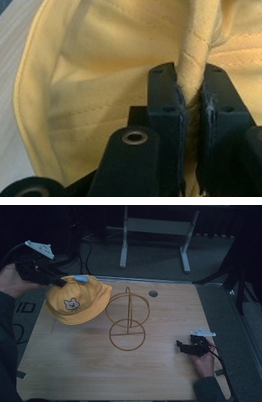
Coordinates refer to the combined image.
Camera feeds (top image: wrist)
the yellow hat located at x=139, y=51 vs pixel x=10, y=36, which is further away Pixel x=10, y=36.
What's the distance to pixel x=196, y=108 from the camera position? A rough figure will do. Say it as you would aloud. Ten centimetres.
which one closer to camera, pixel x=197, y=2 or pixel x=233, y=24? Pixel x=197, y=2.
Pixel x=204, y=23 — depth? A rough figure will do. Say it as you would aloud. Ten centimetres.
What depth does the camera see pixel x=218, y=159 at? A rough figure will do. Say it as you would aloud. Eight centimetres.
